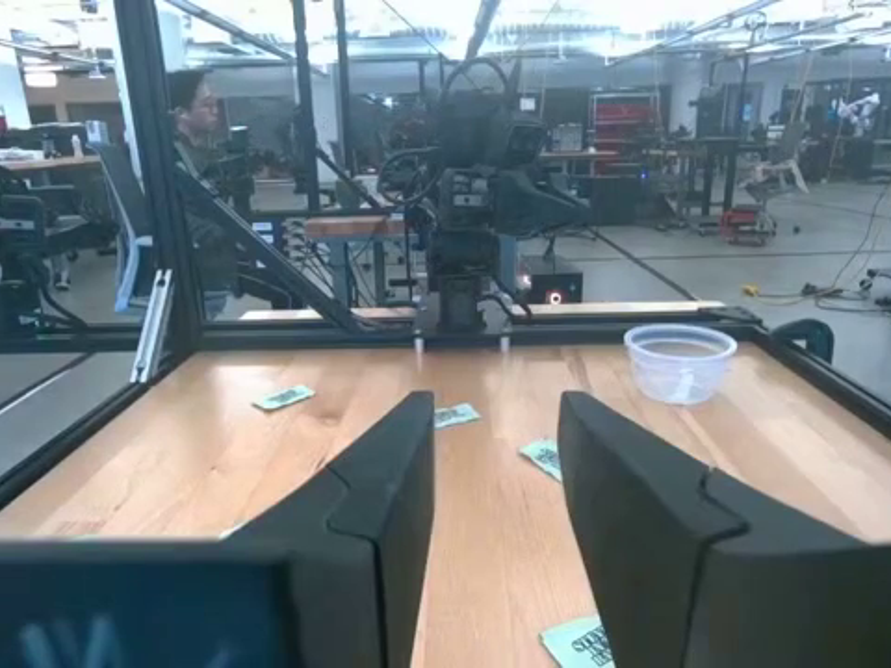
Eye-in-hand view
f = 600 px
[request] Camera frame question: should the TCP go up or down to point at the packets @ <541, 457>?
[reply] Needs to go down.
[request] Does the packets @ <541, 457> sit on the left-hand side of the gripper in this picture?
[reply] No.
